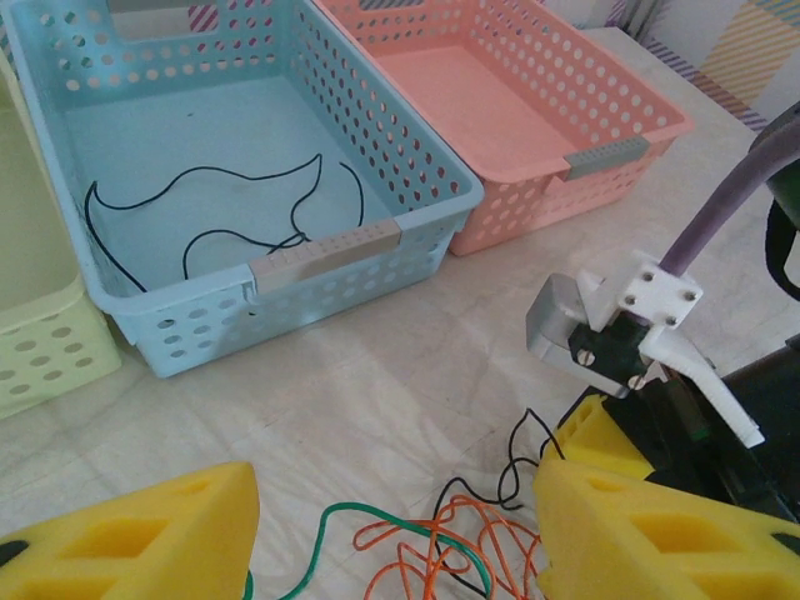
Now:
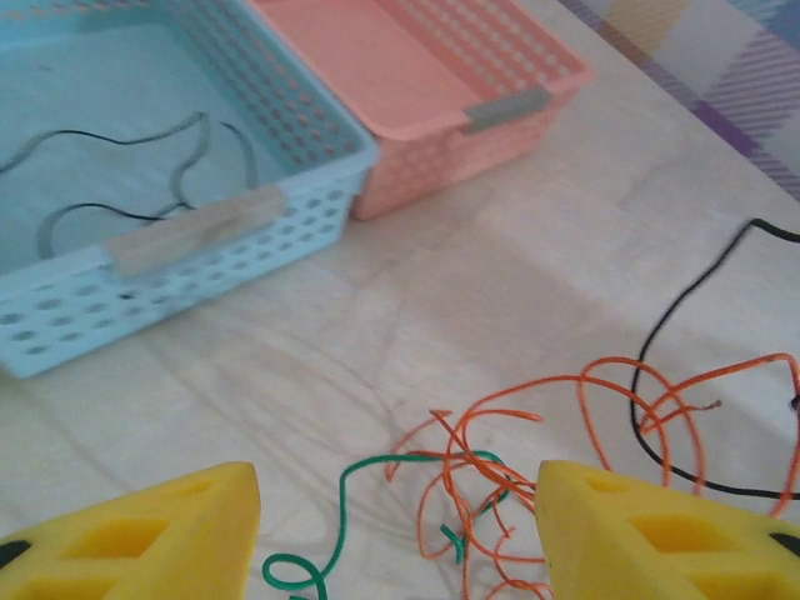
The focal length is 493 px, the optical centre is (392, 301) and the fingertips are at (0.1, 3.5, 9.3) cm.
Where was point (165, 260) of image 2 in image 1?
[293, 282]
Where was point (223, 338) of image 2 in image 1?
[330, 357]
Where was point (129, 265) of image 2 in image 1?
[264, 284]
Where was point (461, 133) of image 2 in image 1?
[560, 178]
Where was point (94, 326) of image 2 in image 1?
[225, 337]
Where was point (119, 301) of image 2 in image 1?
[248, 316]
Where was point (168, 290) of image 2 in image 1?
[288, 310]
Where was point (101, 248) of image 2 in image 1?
[247, 267]
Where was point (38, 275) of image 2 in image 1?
[194, 288]
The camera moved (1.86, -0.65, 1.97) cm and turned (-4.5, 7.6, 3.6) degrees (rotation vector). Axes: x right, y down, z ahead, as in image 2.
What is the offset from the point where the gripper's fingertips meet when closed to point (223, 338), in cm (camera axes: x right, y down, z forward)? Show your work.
Same point in image 1: (330, 357)
Lens distortion: small
Without the rotation = (330, 357) rotated by (4.5, -7.6, -3.6) degrees = (265, 325)
Disparity in x = 265 - 223 = 42 px
Pixels from centre = 265 - 392 = -127 px
Depth = (focal length * move right - pixels from centre * move ahead) / disparity = (493 * 1.86 - (-127) * 1.97) / 42 = (916.98 - (-250.19)) / 42 = 1167.17 / 42 = 27.8 cm
Right of the camera = (x - centre x) * depth / focal length = (223 - 392) * 27.8 / 493 = -9.5 cm
Down from the camera = (y - centre y) * depth / focal length = (338 - 301) * 27.8 / 493 = 2.1 cm
Offset = (right, down, depth) - fingertips = (-9.5, 2.1, 27.8) - (0.1, 3.5, 9.3) = (-9.6, -1.4, 18.5) cm
Is that point where the fingertips would close? no
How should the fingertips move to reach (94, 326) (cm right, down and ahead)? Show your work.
Same point in image 1: (225, 337)
Lens distortion: small
Without the rotation = (225, 337) rotated by (4.5, -7.6, -3.6) degrees = (151, 312)
Disparity in x = 151 - 94 = 57 px
Pixels from centre = 151 - 392 = -241 px
Depth = (focal length * move right - pixels from centre * move ahead) / disparity = (493 * 1.86 - (-241) * 1.97) / 57 = (916.98 - (-474.77)) / 57 = 1391.75 / 57 = 24.4 cm
Right of the camera ≈ -15.0 cm
Down from the camera ≈ 1.3 cm
Offset = (right, down, depth) - fingertips = (-15.0, 1.3, 24.4) - (0.1, 3.5, 9.3) = (-15.1, -2.2, 15.1) cm
Is that point where the fingertips would close? no
